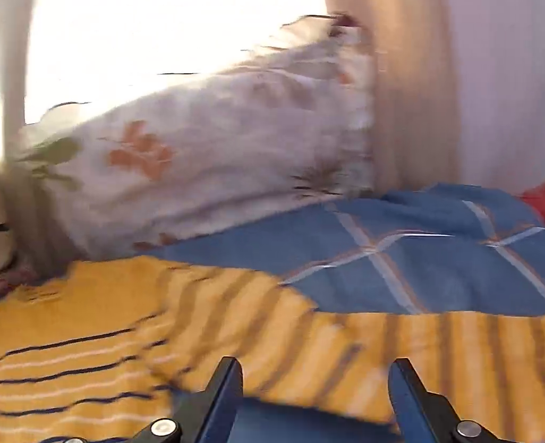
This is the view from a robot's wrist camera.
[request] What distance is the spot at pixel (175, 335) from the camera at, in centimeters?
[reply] About 28.5 centimeters from the camera.
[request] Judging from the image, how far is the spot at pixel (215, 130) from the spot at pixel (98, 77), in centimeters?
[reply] Around 19.7 centimeters.
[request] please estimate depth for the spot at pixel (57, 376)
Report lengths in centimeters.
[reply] Estimated at 25.7 centimeters.
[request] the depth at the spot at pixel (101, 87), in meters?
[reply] The depth is 0.382 meters.
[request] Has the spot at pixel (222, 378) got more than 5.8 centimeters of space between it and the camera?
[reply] yes
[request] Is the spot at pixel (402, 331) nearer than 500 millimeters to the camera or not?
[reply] yes
